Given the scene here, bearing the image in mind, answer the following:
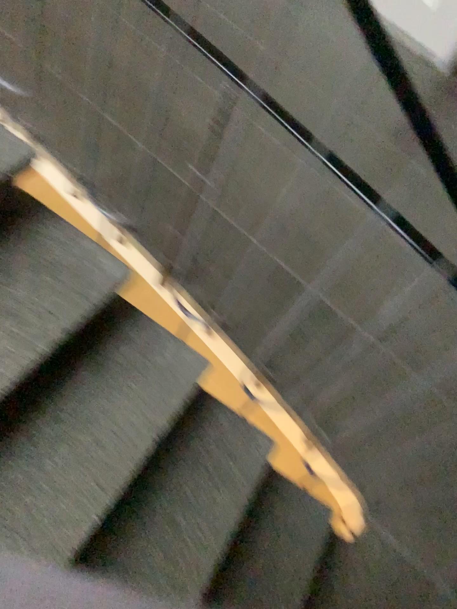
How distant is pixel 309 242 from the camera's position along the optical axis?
8.09ft

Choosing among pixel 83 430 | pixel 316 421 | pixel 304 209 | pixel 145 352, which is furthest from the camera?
pixel 304 209

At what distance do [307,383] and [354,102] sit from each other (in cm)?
226

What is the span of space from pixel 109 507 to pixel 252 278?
1.24 m

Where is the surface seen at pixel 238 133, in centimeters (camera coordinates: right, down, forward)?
(6, -91, 276)

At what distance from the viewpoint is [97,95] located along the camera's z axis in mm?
2631

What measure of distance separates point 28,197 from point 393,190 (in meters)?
2.26

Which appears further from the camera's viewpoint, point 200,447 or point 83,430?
point 200,447

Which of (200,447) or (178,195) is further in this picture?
(178,195)

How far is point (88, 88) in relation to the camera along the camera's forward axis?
262cm

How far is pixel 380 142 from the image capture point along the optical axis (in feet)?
10.5

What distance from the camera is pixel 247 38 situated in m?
3.33

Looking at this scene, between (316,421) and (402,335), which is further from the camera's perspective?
(402,335)

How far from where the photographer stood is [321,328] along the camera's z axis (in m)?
2.14

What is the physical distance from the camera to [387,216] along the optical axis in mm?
2758

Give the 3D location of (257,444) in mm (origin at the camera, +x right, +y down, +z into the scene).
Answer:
(85, 426, 1460)

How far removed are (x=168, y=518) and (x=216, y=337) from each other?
2.83 feet

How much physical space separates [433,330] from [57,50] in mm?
2333

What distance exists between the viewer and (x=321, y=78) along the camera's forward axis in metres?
3.44

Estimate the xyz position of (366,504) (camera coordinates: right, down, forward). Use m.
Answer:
(0.46, 0.68, 1.67)

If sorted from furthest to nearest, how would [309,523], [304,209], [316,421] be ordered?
1. [304,209]
2. [316,421]
3. [309,523]

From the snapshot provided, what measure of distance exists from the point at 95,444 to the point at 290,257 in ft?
4.85

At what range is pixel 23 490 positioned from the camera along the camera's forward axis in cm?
106
